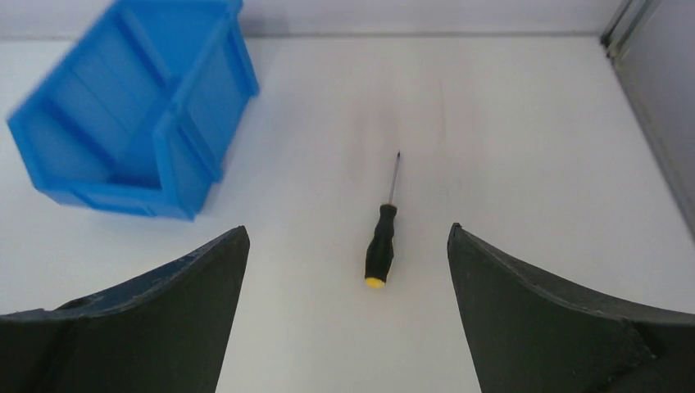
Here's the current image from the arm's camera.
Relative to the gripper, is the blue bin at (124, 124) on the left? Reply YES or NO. YES
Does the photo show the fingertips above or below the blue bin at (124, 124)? below
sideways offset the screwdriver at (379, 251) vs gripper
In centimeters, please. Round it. 3 centimeters to the right
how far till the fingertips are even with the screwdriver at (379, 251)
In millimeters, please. 80 millimeters
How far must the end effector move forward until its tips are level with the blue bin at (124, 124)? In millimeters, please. 251 millimeters
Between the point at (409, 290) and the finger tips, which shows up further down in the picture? the point at (409, 290)
